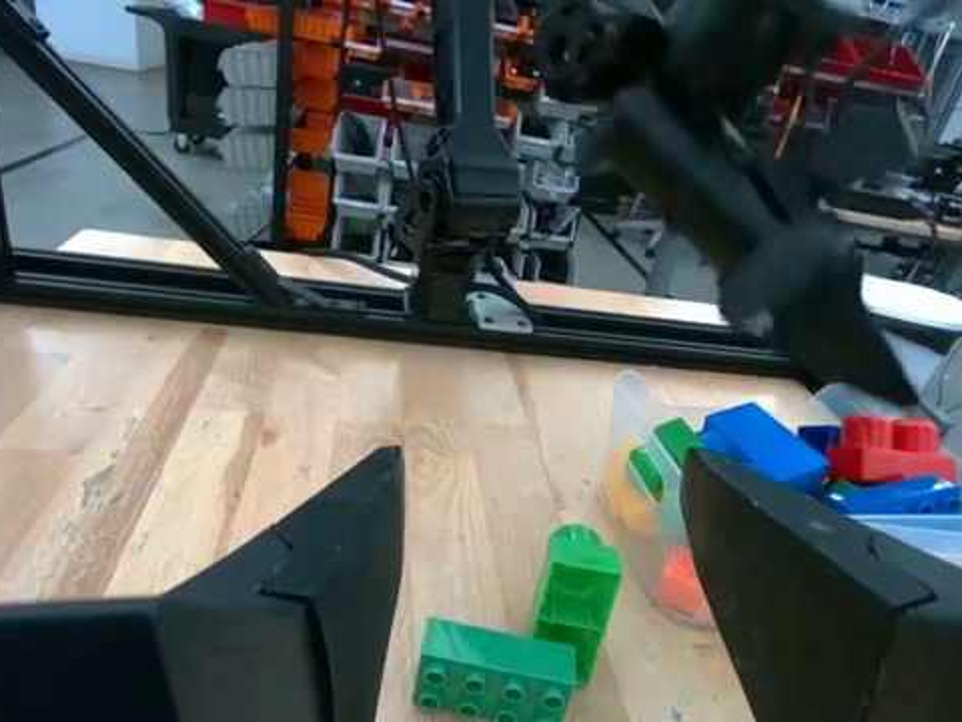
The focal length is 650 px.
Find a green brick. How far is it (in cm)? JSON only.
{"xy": [496, 674], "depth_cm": 26.1}
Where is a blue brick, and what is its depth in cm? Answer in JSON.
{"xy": [762, 442], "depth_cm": 33.4}
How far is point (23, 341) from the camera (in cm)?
45.4
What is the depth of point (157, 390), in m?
0.434
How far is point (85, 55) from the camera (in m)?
4.049
